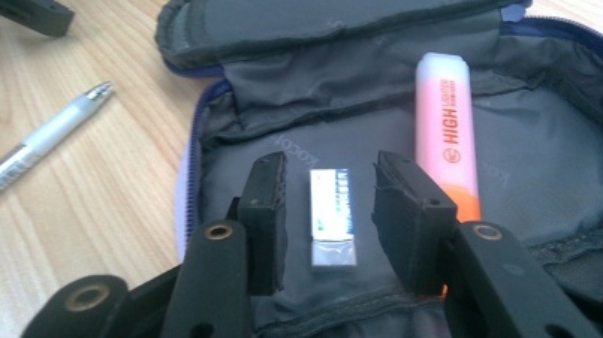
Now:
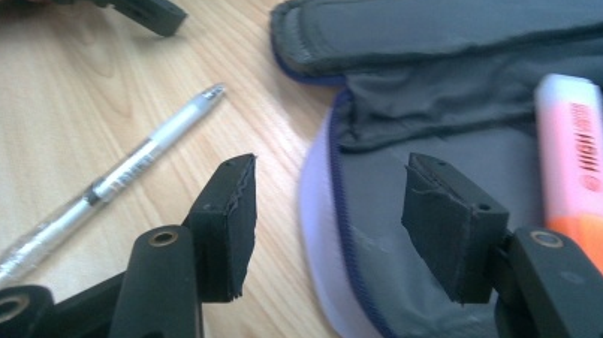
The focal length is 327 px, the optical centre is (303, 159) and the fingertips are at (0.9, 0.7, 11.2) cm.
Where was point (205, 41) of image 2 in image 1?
[99, 39]
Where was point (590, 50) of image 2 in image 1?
[463, 28]
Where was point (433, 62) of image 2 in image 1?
[312, 46]
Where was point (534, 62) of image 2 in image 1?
[413, 42]
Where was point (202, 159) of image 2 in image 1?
[85, 162]
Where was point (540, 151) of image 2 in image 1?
[416, 128]
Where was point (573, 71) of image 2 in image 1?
[449, 49]
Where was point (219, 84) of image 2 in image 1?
[106, 83]
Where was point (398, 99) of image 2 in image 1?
[283, 86]
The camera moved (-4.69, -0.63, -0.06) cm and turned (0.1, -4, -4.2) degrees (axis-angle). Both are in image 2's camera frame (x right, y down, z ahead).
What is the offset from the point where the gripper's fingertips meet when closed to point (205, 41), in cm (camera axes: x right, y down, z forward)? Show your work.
In image 1: (99, 39)
Lens distortion: small
Without the rotation = (99, 39) rotated by (-0.1, 4, 4.2) degrees = (138, 31)
Disparity in x = 138 - 205 = -67 px
Pixels from centre = 138 - 303 = -165 px
Depth = (focal length * move right - pixels from centre * move ahead) / disparity = (327 * (-4.69) - (-165) * (-0.06)) / (-67) = (-1533.63 - 9.9) / (-67) = -1543.53 / (-67) = 23.0 cm
Right of the camera = (x - centre x) * depth / focal length = (205 - 303) * 23.0 / 327 = -6.9 cm
Down from the camera = (y - centre y) * depth / focal length = (41 - 159) * 23.0 / 327 = -8.3 cm
Offset = (right, down, depth) - fingertips = (-6.9, -8.3, 23.0) - (0.9, 0.7, 11.2) = (-7.8, -9.0, 11.8) cm
If I closed now, would that point be between the fingertips? no
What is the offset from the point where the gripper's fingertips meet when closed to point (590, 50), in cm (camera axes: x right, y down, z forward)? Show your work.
In image 1: (463, 28)
Lens distortion: small
Without the rotation = (463, 28) rotated by (-0.1, 4, 4.2) degrees = (502, 37)
Disparity in x = 502 - 590 = -88 px
Pixels from centre = 502 - 303 = 199 px
Depth = (focal length * move right - pixels from centre * move ahead) / disparity = (327 * (-4.69) - 199 * (-0.06)) / (-88) = (-1533.63 - (-11.94)) / (-88) = -1521.69 / (-88) = 17.3 cm
Right of the camera ≈ 15.4 cm
Down from the camera ≈ -5.9 cm
Offset = (right, down, depth) - fingertips = (15.4, -5.9, 17.3) - (0.9, 0.7, 11.2) = (14.5, -6.6, 6.1) cm
If I closed now, would that point be between the fingertips? no
